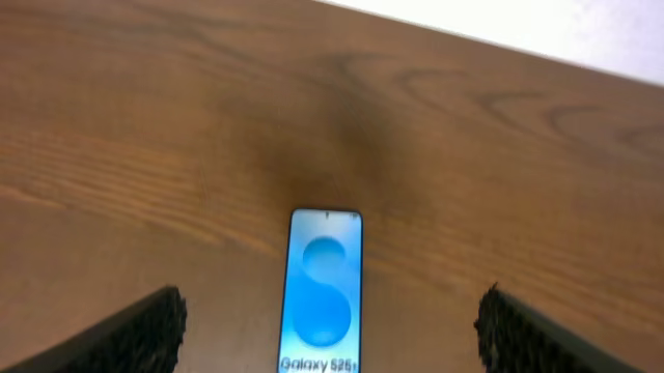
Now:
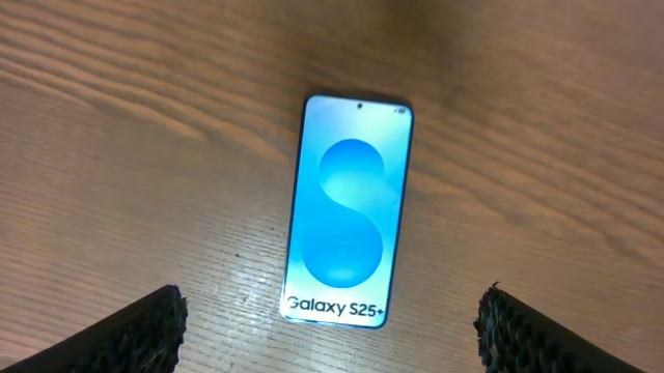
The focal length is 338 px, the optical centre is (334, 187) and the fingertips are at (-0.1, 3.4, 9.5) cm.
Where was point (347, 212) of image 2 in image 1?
[324, 289]
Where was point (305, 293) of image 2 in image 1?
[296, 354]
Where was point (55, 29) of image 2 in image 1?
[129, 178]
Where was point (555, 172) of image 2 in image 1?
[462, 253]
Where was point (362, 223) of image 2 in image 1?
[335, 296]
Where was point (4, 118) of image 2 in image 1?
[82, 237]
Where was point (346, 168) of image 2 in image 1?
[320, 257]
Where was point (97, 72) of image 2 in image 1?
[152, 203]
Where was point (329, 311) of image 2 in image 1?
[315, 368]
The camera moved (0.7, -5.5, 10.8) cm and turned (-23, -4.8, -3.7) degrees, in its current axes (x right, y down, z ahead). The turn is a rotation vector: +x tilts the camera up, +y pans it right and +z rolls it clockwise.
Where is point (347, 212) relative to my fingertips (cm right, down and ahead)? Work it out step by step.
Same point in image 1: (324, 289)
Lens distortion: small
Corrected for the turn = (324, 289) rotated by (23, 4.8, 3.7) degrees = (351, 150)
Shift in y = 150 - 212 = -62 px
Pixels from centre = 150 - 187 = -37 px
Depth = (focal length * move down - pixels from centre * move ahead) / shift = (338 * (-5.5) - (-37) * 10.8) / (-62) = (-1859 - (-399.6)) / (-62) = -1459.4 / (-62) = 23.5 cm
Right of the camera = (x - centre x) * depth / focal length = (347 - 334) * 23.5 / 338 = 0.9 cm
Down from the camera = (y - centre y) * depth / focal length = (212 - 187) * 23.5 / 338 = 1.7 cm
Offset = (right, down, depth) - fingertips = (0.9, 1.7, 23.5) - (-0.1, 3.4, 9.5) = (1.0, -1.7, 14.0) cm
Is that point where the fingertips would close? no
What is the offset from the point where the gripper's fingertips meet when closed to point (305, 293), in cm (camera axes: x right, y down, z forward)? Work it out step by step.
Same point in image 1: (296, 354)
Lens distortion: small
Corrected for the turn = (296, 354) rotated by (23, 4.8, 3.7) degrees = (322, 204)
Shift in y = 204 - 293 = -89 px
Pixels from centre = 204 - 187 = 17 px
Depth = (focal length * move down - pixels from centre * move ahead) / shift = (338 * (-5.5) - 17 * 10.8) / (-89) = (-1859 - 183.6) / (-89) = -2042.6 / (-89) = 23.0 cm
Right of the camera = (x - centre x) * depth / focal length = (305 - 334) * 23.0 / 338 = -2.0 cm
Down from the camera = (y - centre y) * depth / focal length = (293 - 187) * 23.0 / 338 = 7.2 cm
Offset = (right, down, depth) - fingertips = (-2.0, 7.2, 23.0) - (-0.1, 3.4, 9.5) = (-1.9, 3.8, 13.5) cm
Is that point where the fingertips would close? no
